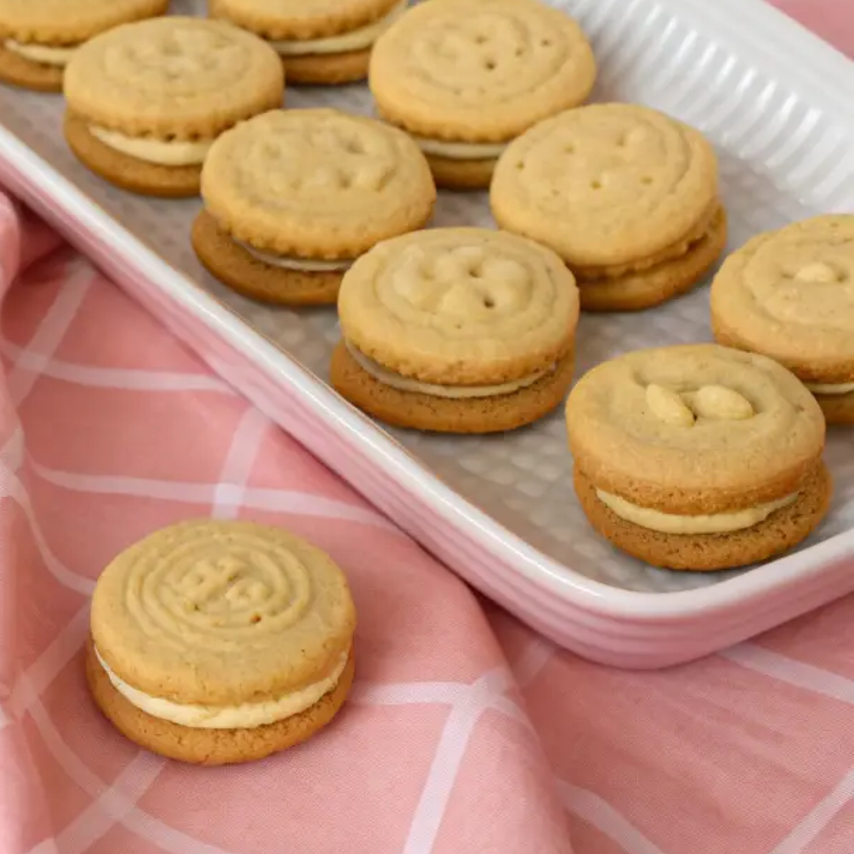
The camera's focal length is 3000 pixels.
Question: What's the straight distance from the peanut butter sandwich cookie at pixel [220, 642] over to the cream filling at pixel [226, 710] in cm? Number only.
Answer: 1.3

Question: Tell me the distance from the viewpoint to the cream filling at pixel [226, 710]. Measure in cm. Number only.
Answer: 59.7

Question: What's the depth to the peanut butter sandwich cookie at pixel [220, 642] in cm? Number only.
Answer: 59.8

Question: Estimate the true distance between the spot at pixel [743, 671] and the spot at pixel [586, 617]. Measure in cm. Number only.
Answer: 4.3

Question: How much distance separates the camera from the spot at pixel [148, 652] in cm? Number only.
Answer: 59.6

